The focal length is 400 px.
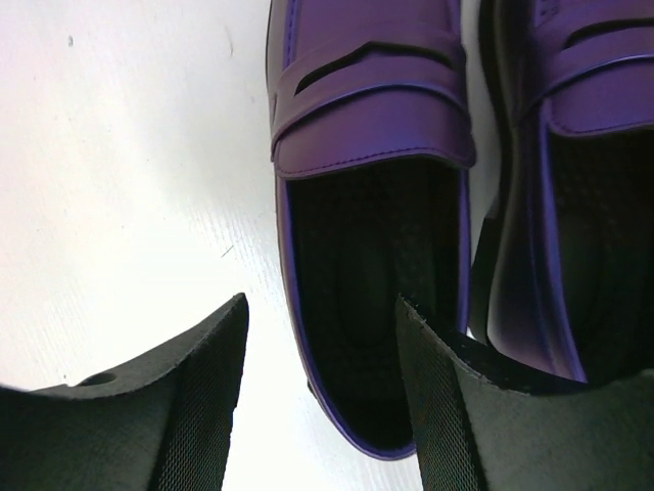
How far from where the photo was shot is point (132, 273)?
0.842 ft

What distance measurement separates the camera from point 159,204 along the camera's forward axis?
24.8 cm

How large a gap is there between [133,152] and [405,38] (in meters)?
0.177

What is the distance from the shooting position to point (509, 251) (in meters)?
0.168

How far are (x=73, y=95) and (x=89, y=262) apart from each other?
103 mm

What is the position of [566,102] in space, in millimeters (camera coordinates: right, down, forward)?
(86, -51, 141)

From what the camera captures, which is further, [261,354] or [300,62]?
[261,354]

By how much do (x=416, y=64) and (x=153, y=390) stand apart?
13.4 cm

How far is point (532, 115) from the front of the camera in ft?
0.499

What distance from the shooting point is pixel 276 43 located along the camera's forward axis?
0.180 meters

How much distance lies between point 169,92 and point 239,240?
97 mm

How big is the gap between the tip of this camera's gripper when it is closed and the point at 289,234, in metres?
0.029

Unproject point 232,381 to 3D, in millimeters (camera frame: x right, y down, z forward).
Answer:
(-28, 40, 120)

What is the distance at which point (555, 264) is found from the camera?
0.147 meters

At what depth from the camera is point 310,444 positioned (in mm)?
270

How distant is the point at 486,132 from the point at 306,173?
0.131m

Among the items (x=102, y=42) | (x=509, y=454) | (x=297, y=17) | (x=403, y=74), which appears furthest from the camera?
(x=102, y=42)

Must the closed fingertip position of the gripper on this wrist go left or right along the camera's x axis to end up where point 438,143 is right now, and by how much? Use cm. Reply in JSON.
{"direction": "right", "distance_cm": 4.1}

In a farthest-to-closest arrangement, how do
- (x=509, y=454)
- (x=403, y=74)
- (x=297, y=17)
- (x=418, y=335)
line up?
(x=297, y=17)
(x=403, y=74)
(x=418, y=335)
(x=509, y=454)

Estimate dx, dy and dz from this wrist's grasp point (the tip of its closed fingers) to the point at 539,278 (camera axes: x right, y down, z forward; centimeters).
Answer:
(8.4, -0.8, 0.3)

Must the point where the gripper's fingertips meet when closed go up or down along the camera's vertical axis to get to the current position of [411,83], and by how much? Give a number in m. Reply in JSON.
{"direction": "up", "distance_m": 0.079}

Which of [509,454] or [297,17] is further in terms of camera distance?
[297,17]

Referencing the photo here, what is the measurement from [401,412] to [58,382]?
0.246 metres

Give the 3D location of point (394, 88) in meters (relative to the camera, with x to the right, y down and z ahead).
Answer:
(0.025, -0.056, 0.142)

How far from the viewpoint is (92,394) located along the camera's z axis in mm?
61

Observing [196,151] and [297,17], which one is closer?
[297,17]

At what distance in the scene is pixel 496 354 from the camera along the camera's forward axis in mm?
88
